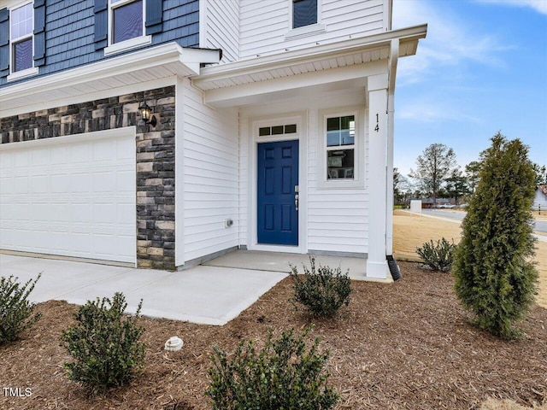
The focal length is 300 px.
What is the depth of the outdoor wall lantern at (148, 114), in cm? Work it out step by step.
Opposite edges: (141, 101), (154, 127)
Real span ≈ 40.3 cm
Span in pixels = √((154 - 141)² + (127 - 101)²) = 29 px
Depth = focal length × real span / span in pixels = 300 × 40.3 / 29 = 416.9 cm
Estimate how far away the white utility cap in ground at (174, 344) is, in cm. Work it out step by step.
Opposite edges: (164, 344), (183, 344)
Real span ≈ 12.7 cm
Span in pixels = 183 - 164 = 19 px
Depth = focal length × real span / span in pixels = 300 × 12.7 / 19 = 200.5 cm
